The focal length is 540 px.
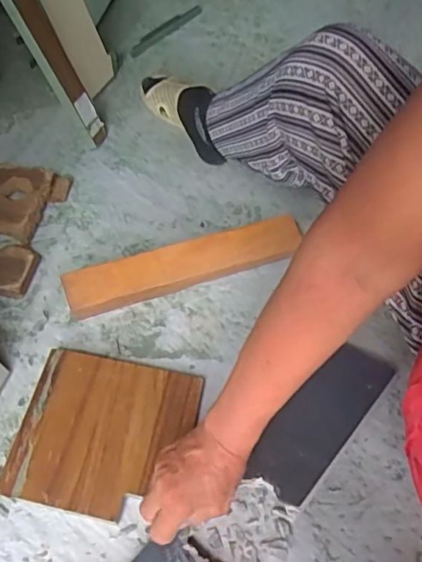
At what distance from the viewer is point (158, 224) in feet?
2.539

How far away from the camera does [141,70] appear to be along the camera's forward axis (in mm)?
993

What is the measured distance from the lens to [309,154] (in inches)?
19.45

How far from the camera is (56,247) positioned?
746mm

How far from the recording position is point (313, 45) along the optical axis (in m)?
0.460

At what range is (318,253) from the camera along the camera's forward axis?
0.353 metres

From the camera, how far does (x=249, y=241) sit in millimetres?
704

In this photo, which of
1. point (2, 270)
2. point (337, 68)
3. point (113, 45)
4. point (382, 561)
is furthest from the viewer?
point (113, 45)

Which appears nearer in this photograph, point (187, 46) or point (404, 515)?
point (404, 515)

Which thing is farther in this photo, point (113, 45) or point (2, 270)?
point (113, 45)

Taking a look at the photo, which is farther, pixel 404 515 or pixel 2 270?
pixel 2 270

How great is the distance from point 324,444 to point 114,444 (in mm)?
220

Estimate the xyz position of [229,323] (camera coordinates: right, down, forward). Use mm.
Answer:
(22, 53, 686)

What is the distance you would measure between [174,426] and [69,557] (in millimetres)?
162

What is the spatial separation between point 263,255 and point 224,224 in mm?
98

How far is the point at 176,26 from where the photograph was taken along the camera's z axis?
105.9cm

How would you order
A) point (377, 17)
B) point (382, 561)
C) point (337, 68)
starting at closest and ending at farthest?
point (337, 68) < point (382, 561) < point (377, 17)

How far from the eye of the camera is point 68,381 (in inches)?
24.01

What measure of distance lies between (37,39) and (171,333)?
47.9 cm

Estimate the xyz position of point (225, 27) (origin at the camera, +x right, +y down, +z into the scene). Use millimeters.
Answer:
(28, -504, 1051)

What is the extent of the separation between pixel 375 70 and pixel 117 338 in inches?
16.41

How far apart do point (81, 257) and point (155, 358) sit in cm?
18.8

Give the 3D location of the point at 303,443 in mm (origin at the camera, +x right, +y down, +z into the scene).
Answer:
(94, 166, 561)
